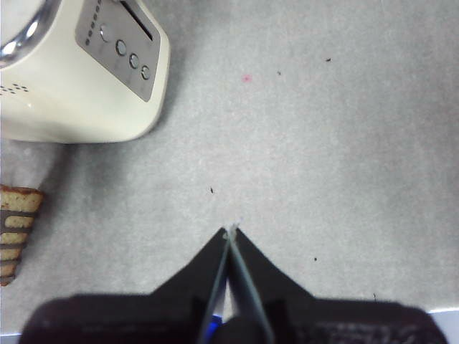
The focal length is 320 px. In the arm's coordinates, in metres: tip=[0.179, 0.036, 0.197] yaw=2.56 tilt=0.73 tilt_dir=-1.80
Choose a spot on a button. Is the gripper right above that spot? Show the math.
Button: at (120, 44)
Going straight down, the gripper lands at: (290, 256)
Error right in the image ≈ -0.128 m
Error up in the image ≈ 0.175 m
Image right, in the arm's axes = (cos(yaw), sin(yaw)) = (cos(2.56), sin(2.56)) = (-0.836, 0.549)
Image up, in the arm's axes = (-sin(yaw), cos(yaw)) = (-0.549, -0.836)
Move = error right × image right + error up × image up = -0.128 × (-0.836, 0.549) + 0.175 × (-0.549, -0.836) = (0.011, -0.217) m
Goal = tip + move = (0.179, 0.036) + (0.011, -0.217) = (0.190, -0.181) m
Length of the move = √(0.011² + (-0.217)²) = 0.217 m
Lined up (within 0.02 m)? 0.217 ≥ 0.02, so no
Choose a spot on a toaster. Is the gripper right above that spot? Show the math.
Toaster: at (84, 62)
Going straight down, the gripper lands at: (290, 256)
Error right in the image ≈ -0.136 m
Error up in the image ≈ 0.139 m
Image right, in the arm's axes = (cos(yaw), sin(yaw)) = (cos(2.56), sin(2.56)) = (-0.836, 0.549)
Image up, in the arm's axes = (-sin(yaw), cos(yaw)) = (-0.549, -0.836)
Move = error right × image right + error up × image up = -0.136 × (-0.836, 0.549) + 0.139 × (-0.549, -0.836) = (0.037, -0.191) m
Goal = tip + move = (0.179, 0.036) + (0.037, -0.191) = (0.216, -0.155) m
Length of the move = √(0.037² + (-0.191)²) = 0.195 m
Lined up (within 0.02 m)? 0.195 ≥ 0.02, so no
